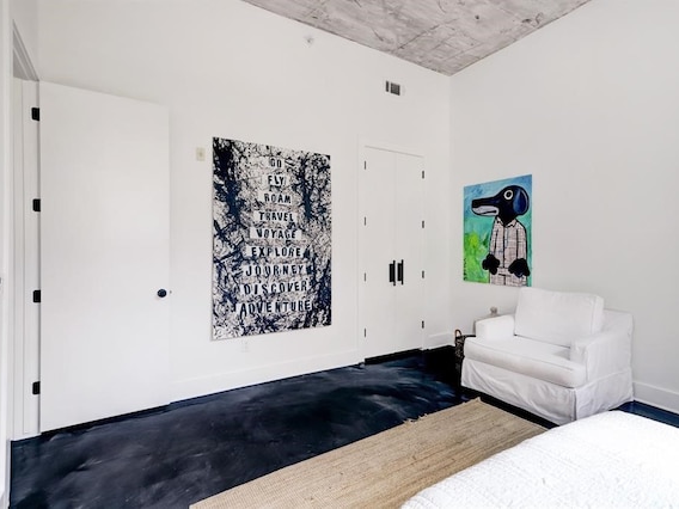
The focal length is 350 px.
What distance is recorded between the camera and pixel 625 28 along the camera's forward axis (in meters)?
3.15

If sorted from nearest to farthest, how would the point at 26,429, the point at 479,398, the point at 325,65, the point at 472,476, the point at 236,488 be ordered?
the point at 472,476 < the point at 236,488 < the point at 26,429 < the point at 479,398 < the point at 325,65

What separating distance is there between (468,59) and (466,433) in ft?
14.1

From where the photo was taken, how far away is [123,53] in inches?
114

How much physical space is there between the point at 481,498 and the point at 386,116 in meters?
4.14

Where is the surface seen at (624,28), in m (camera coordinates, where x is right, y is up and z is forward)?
(2.59, 2.06, 3.16)

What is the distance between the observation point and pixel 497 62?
4251 mm

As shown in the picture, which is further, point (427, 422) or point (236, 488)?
point (427, 422)

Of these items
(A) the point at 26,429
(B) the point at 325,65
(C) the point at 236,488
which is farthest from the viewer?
(B) the point at 325,65

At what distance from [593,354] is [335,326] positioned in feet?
7.78

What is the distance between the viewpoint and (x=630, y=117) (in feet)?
10.3

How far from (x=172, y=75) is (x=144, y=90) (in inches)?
11.2

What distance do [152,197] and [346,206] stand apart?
199 cm

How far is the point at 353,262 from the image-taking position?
13.4 ft

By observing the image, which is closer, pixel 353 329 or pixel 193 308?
pixel 193 308

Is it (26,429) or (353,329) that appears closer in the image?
(26,429)

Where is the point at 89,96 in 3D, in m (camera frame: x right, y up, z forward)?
(-1.89, 1.19, 2.64)

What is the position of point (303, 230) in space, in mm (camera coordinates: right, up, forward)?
(-388, 261, 3714)

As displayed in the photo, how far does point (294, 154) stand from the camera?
144 inches

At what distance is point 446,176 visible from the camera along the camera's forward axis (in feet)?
16.1

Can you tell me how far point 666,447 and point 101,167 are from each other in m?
3.55

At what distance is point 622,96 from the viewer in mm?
3190

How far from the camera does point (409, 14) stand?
11.6ft
